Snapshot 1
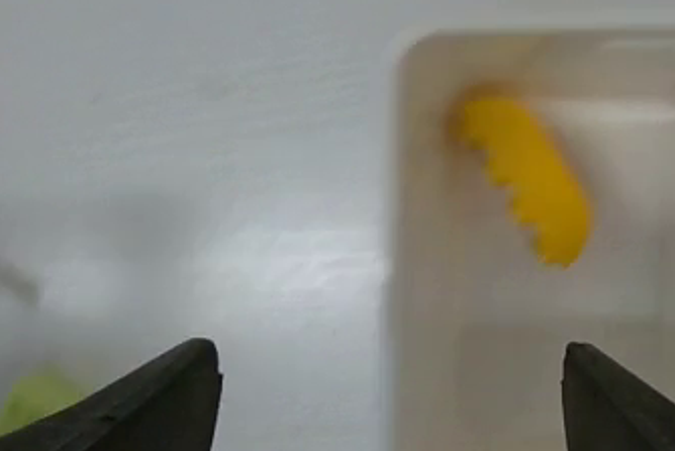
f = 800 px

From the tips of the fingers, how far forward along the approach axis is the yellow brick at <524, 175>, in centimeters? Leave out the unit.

10.5

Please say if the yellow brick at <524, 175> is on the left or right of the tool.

right

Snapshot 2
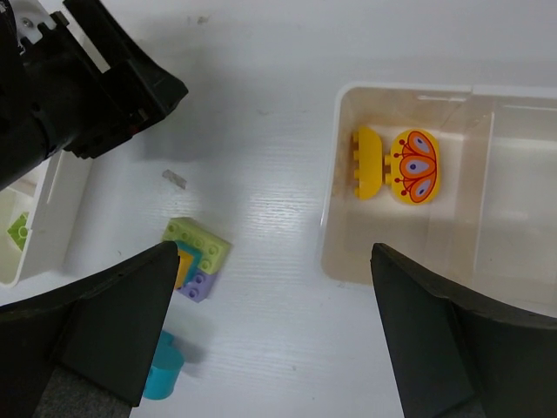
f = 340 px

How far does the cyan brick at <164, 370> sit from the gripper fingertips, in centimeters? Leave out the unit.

22.8

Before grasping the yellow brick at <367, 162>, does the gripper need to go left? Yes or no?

No

